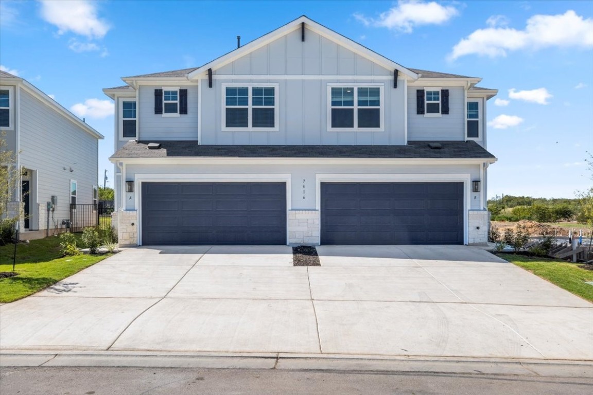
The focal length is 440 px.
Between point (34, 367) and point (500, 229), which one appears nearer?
point (34, 367)

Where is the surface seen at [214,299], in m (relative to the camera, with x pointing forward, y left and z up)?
(9.01, 1.69, -2.09)

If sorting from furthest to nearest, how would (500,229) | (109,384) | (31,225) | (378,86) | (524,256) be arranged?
1. (500,229)
2. (31,225)
3. (378,86)
4. (524,256)
5. (109,384)

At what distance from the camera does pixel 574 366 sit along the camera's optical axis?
611 centimetres

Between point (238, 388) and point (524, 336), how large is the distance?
15.8 ft

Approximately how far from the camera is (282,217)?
49.6 ft

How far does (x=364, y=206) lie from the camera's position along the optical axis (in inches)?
597

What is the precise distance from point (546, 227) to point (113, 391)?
2433cm

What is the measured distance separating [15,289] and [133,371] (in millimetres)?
5386

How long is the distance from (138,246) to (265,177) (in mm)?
4903

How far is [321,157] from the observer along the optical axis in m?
14.8

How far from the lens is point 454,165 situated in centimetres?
1518

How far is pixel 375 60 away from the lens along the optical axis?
52.6 ft

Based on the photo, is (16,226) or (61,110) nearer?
(16,226)

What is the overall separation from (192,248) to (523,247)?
10831 millimetres

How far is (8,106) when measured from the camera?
17.5 metres

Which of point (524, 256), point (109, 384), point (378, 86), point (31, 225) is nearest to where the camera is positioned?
point (109, 384)

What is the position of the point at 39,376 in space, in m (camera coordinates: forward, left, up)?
(5.40, 3.17, -2.21)

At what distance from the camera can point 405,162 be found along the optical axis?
14.9 m

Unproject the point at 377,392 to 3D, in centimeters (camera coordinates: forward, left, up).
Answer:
(505, -93, -225)

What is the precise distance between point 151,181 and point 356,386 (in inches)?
459

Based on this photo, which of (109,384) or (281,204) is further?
(281,204)

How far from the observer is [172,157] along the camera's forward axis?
14711 millimetres
